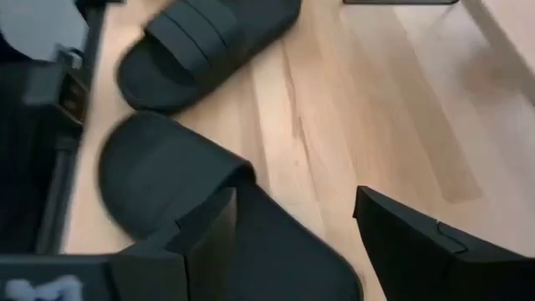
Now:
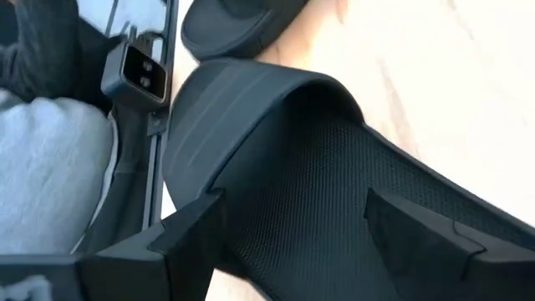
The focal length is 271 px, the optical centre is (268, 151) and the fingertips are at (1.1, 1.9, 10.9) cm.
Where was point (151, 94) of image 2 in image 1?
[73, 116]
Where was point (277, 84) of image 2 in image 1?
[220, 165]
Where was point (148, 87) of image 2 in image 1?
[72, 110]
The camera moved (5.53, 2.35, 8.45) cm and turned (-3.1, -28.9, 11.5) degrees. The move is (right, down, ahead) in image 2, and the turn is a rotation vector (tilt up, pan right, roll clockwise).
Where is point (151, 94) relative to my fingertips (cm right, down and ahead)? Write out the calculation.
In image 1: (73, 116)
Lens distortion: small
Without the rotation = (73, 116) rotated by (3.1, 28.9, -11.5) degrees = (231, 129)
Parallax in x = 231 - 151 = 80 px
Pixels from centre = 231 - 268 = -37 px
Depth = (focal length * move right - pixels from centre * move ahead) / parallax = (271 * 5.53 - (-37) * 8.45) / 80 = (1498.63 - (-312.65)) / 80 = 1811.28 / 80 = 22.6 cm
Right of the camera = (x - centre x) * depth / focal length = (151 - 268) * 22.6 / 271 = -9.8 cm
Down from the camera = (y - centre y) * depth / focal length = (94 - 151) * 22.6 / 271 = -4.8 cm
Offset = (right, down, depth) - fingertips = (-9.8, -4.8, 22.6) - (1.1, 1.9, 10.9) = (-10.9, -6.7, 11.7) cm
Would closing now pinch that exact spot? no
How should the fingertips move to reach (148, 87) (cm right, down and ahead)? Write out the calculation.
In image 1: (72, 110)
Lens distortion: small
Without the rotation = (72, 110) rotated by (3.1, 28.9, -11.5) degrees = (229, 124)
Parallax in x = 229 - 148 = 81 px
Pixels from centre = 229 - 268 = -39 px
Depth = (focal length * move right - pixels from centre * move ahead) / parallax = (271 * 5.53 - (-39) * 8.45) / 81 = (1498.63 - (-329.55)) / 81 = 1828.18 / 81 = 22.6 cm
Right of the camera = (x - centre x) * depth / focal length = (148 - 268) * 22.6 / 271 = -10.0 cm
Down from the camera = (y - centre y) * depth / focal length = (87 - 151) * 22.6 / 271 = -5.3 cm
Offset = (right, down, depth) - fingertips = (-10.0, -5.3, 22.6) - (1.1, 1.9, 10.9) = (-11.1, -7.2, 11.7) cm
Would closing now pinch that exact spot? no
